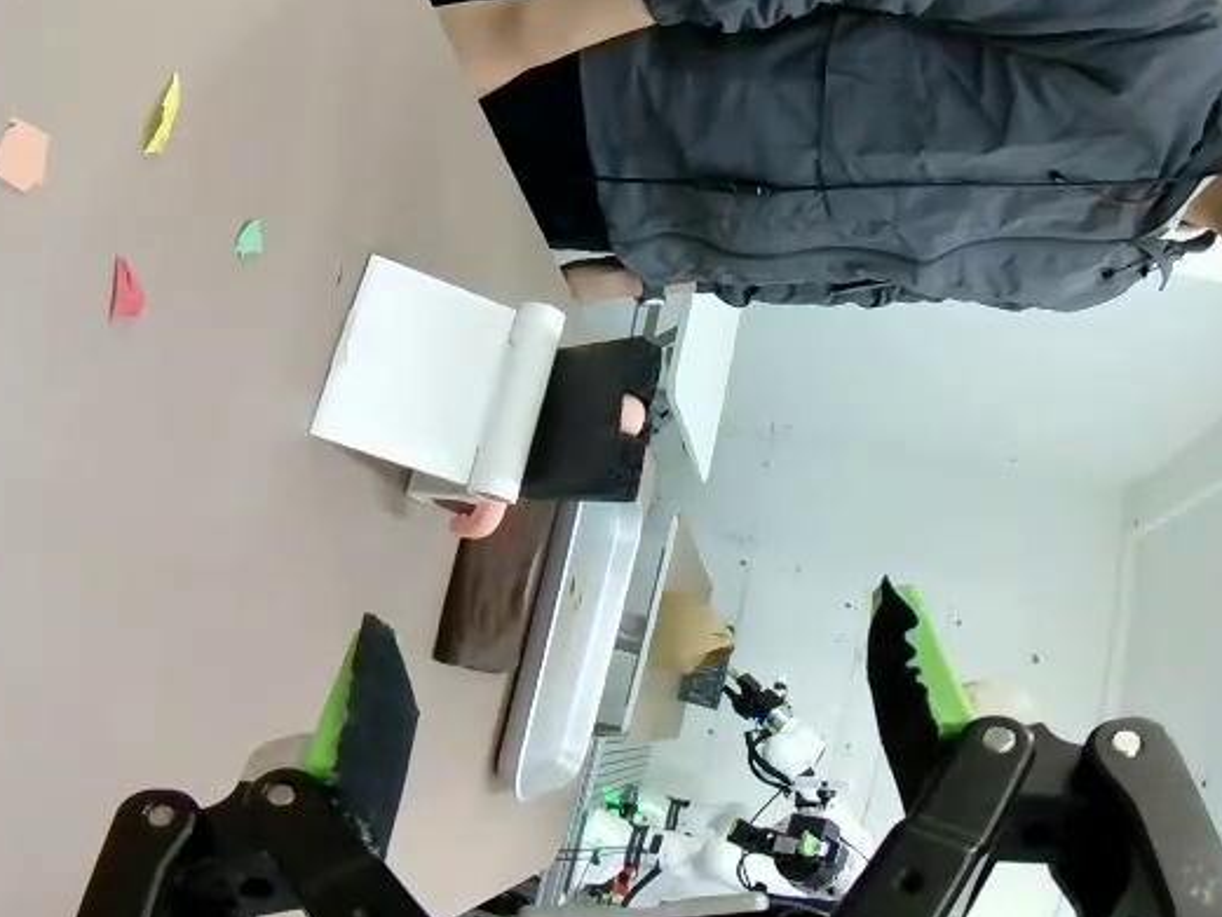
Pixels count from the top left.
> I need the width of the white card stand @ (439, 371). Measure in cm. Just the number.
11.3
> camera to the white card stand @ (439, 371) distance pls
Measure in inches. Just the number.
17.6
